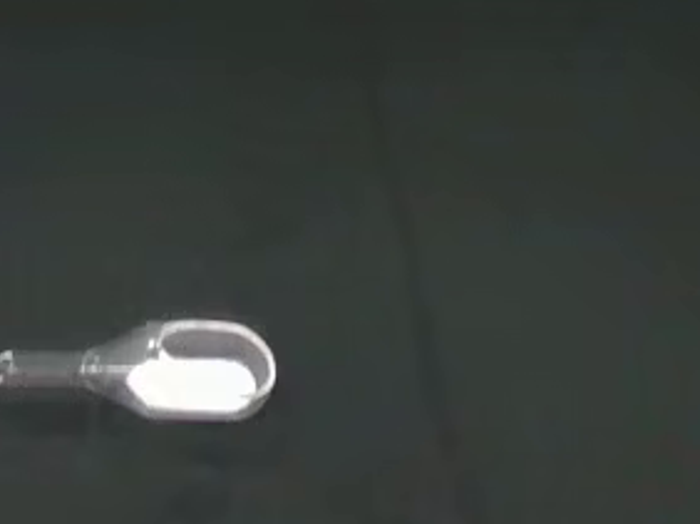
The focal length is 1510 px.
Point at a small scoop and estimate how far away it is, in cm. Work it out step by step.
Pixel: (209, 371)
Edges: (131, 331), (131, 411)
Span in the image = 411 - 331 = 80 px
Actual span ≈ 2.9 cm
Depth = focal length · actual span / span in the image = 1510 · 2.9 / 80 = 54.7 cm
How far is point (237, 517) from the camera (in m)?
0.53
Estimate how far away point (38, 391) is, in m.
0.57
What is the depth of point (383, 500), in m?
0.54
